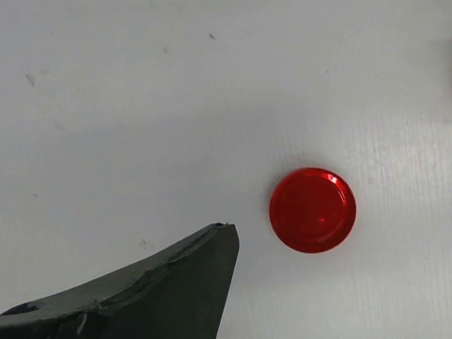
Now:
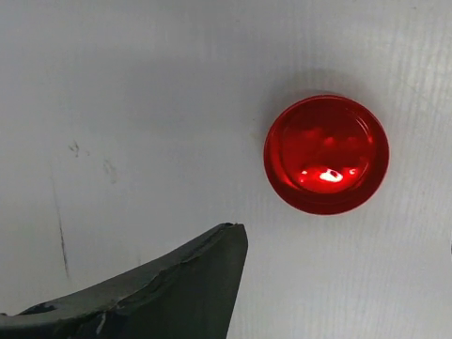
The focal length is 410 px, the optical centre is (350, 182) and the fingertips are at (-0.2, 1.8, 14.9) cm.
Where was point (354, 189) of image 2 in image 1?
[338, 228]
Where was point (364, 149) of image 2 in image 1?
[337, 199]
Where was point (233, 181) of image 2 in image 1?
[250, 243]
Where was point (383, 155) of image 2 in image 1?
[352, 201]
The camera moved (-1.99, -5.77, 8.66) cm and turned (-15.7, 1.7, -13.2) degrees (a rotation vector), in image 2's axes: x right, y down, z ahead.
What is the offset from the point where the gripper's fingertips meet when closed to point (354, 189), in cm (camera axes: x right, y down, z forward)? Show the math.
Same point in image 1: (338, 228)
Lens distortion: small
Without the rotation = (338, 228) rotated by (15.7, -1.7, 13.2) degrees = (328, 110)
Parallax in y = 110 − 189 = -79 px
Pixels from centre = 110 − 182 = -72 px
Depth = (focal length × move down − pixels from centre × move ahead) / parallax = (410 × (-5.77) − (-72) × 8.66) / (-79) = (-2365.7 − (-623.52)) / (-79) = -1742.18 / (-79) = 22.1 cm
Right of the camera = (x − centre x) × depth / focal length = (354 − 350) × 22.1 / 410 = 0.2 cm
Down from the camera = (y − centre y) × depth / focal length = (189 − 182) × 22.1 / 410 = 0.4 cm
Offset = (right, down, depth) − fingertips = (0.2, 0.4, 22.1) − (-0.2, 1.8, 14.9) = (0.4, -1.4, 7.2) cm
Is that point where the fingertips would close? no
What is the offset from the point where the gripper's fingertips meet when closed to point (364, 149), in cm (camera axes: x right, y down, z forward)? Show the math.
Same point in image 1: (337, 199)
Lens distortion: small
Without the rotation = (337, 199) rotated by (15.7, -1.7, 13.2) degrees = (334, 81)
Parallax in y = 81 − 149 = -68 px
Pixels from centre = 81 − 182 = -101 px
Depth = (focal length × move down − pixels from centre × move ahead) / parallax = (410 × (-5.77) − (-101) × 8.66) / (-68) = (-2365.7 − (-874.66)) / (-68) = -1491.04 / (-68) = 21.9 cm
Right of the camera = (x − centre x) × depth / focal length = (364 − 350) × 21.9 / 410 = 0.7 cm
Down from the camera = (y − centre y) × depth / focal length = (149 − 182) × 21.9 / 410 = -1.8 cm
Offset = (right, down, depth) − fingertips = (0.7, -1.8, 21.9) − (-0.2, 1.8, 14.9) = (0.9, -3.6, 7.0) cm
Is that point where the fingertips would close? no
